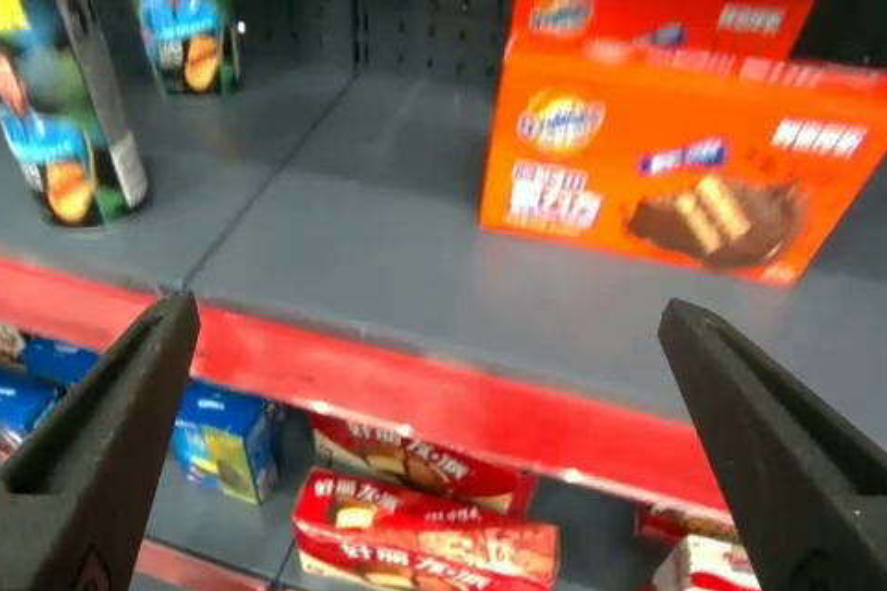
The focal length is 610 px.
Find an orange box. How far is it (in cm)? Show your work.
Position in the image: (682, 156)
Endpoints: (493, 138), (864, 181)
Apparent span = √((864 − 493)² + (181 − 138)²) = 373 px
Real span ≈ 17.5 cm
Distance from the camera = focal length × real span ÷ apparent span = 610 × 17.5 ÷ 373 = 28.6 cm
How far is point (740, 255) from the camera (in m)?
0.329
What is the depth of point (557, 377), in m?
0.284
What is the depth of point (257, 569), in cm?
61.3
